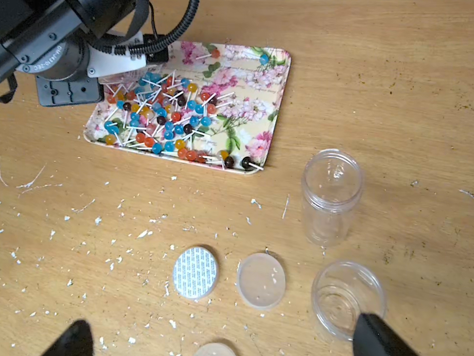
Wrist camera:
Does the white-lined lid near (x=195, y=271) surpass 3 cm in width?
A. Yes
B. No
A
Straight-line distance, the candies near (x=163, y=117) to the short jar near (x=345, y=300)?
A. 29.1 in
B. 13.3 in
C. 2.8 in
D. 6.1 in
B
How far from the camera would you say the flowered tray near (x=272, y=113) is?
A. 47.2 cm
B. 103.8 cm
A
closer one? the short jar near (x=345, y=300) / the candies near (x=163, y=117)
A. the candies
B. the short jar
B
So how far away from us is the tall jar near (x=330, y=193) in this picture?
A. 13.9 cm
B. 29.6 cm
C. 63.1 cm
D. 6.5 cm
B
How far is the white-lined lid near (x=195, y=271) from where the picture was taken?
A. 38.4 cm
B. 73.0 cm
A
